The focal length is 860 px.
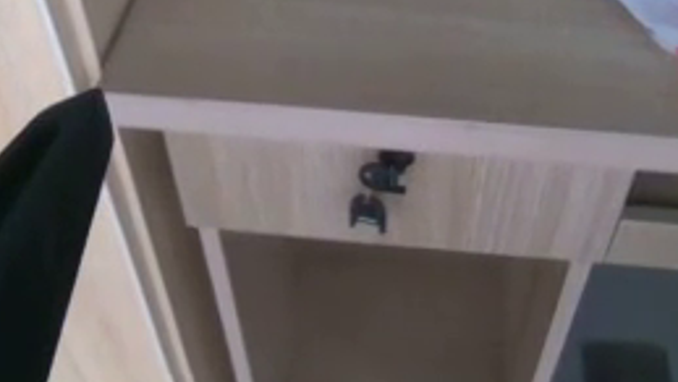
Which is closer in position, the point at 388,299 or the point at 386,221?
the point at 386,221

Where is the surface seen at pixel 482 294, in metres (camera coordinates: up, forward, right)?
(-0.113, 0.949, 0.160)

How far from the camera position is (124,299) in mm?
609

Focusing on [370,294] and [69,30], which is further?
[370,294]

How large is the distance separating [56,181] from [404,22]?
393 mm

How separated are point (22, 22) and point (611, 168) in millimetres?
316

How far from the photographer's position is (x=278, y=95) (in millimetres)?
453

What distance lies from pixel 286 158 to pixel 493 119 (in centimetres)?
12.0

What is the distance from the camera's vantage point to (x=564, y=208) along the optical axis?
0.500 meters

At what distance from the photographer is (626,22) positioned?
1.591 ft

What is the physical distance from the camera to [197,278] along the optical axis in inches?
26.84

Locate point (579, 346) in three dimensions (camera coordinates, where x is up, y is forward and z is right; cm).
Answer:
(-18.3, 102.0, 28.6)

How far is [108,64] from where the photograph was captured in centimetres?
46.7

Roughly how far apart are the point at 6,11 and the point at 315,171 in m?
0.182

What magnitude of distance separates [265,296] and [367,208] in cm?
27.1

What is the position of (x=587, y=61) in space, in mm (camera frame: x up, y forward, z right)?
(71, 467, 138)

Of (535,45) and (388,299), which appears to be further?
(388,299)

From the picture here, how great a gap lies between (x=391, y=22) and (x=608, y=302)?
0.679 m

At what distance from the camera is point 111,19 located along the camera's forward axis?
472mm

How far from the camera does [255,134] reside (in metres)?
0.458

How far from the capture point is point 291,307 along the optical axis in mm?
877
